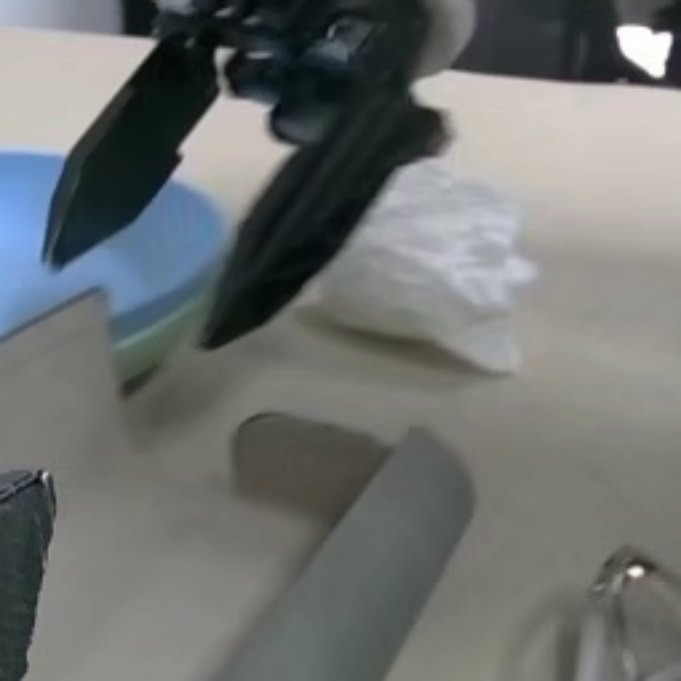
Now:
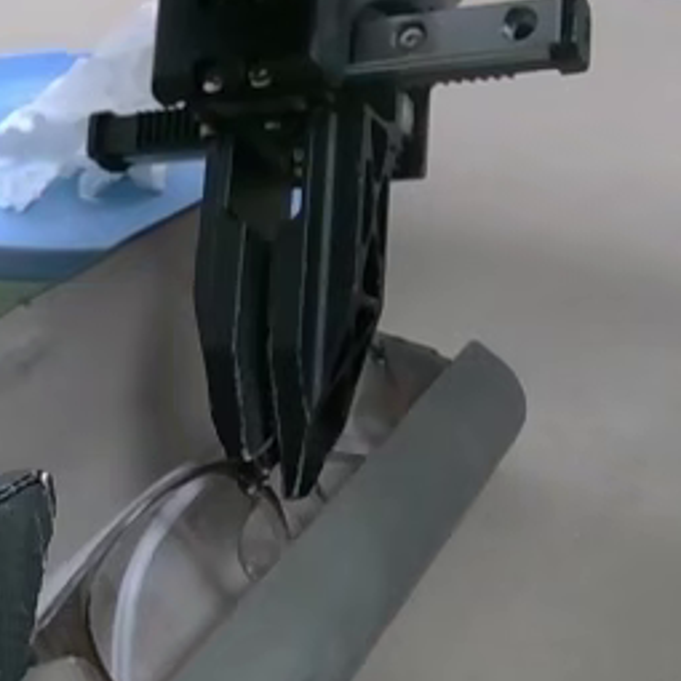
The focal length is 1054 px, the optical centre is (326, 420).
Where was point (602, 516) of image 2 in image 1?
[535, 598]
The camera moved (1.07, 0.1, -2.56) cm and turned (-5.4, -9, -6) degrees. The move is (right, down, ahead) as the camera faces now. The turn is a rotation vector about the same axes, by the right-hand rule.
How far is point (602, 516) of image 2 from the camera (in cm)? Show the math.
In image 1: (535, 598)
Lens distortion: small
With the camera's turn undone = (535, 598) rotated by (5.4, 9, 6) degrees = (694, 533)
Shift in x = 694 − 602 = 92 px
Pixels from centre = 694 − 326 = 368 px
Depth = (focal length × move right − pixels from centre × move ahead) / shift = (1054 × 1.07 − 368 × (-2.56)) / 92 = (1127.78 − (-942.08)) / 92 = 2069.86 / 92 = 22.5 cm
